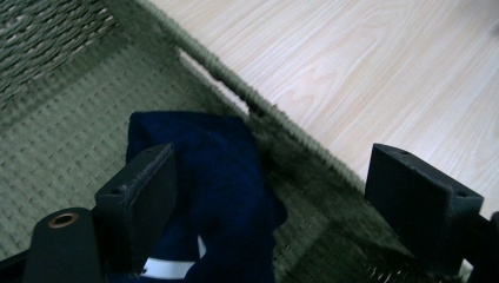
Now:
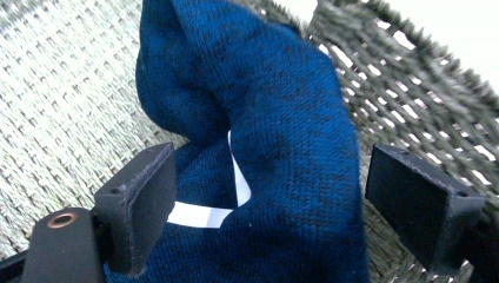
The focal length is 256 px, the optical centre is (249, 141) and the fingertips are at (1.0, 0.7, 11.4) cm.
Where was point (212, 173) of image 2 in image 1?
[180, 236]
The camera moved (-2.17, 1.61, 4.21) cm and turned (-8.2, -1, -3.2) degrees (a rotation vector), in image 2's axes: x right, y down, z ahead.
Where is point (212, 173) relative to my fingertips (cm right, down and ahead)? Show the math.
Same point in image 1: (180, 236)
Lens distortion: small
Without the rotation = (180, 236) rotated by (8.2, 1, 3.2) degrees = (183, 192)
Shift in x = 183 - 212 = -29 px
Pixels from centre = 183 - 249 = -66 px
Depth = (focal length * move right - pixels from centre * move ahead) / shift = (256 * (-2.17) - (-66) * 4.21) / (-29) = (-555.52 - (-277.86)) / (-29) = -277.66 / (-29) = 9.6 cm
Right of the camera = (x - centre x) * depth / focal length = (212 - 249) * 9.6 / 256 = -1.4 cm
Down from the camera = (y - centre y) * depth / focal length = (173 - 141) * 9.6 / 256 = 1.2 cm
Offset = (right, down, depth) - fingertips = (-1.4, 1.2, 9.6) - (1.0, 0.7, 11.4) = (-2.4, 0.5, -1.8) cm
Would closing now pinch that exact spot? maybe
